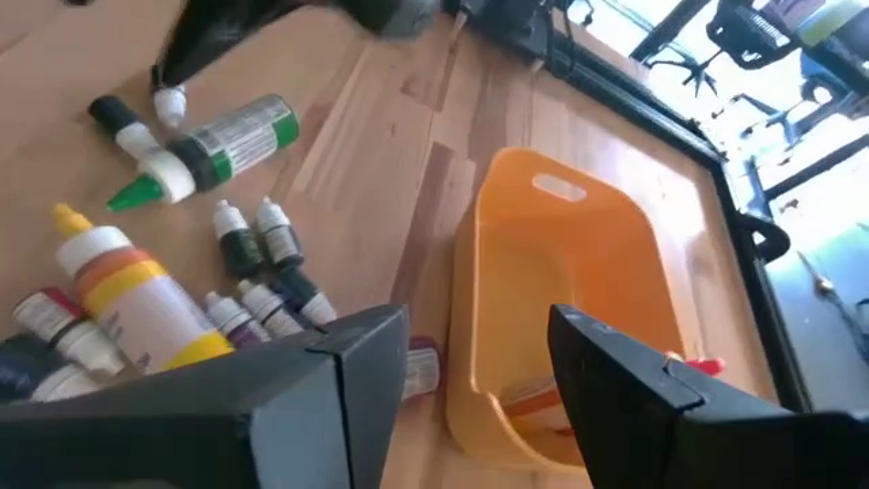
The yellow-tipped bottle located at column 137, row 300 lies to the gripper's left.
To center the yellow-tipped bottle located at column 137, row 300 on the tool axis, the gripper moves 5.9 inches to the left and 1.5 inches down.
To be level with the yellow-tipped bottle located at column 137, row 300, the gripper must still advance 3.2 inches.
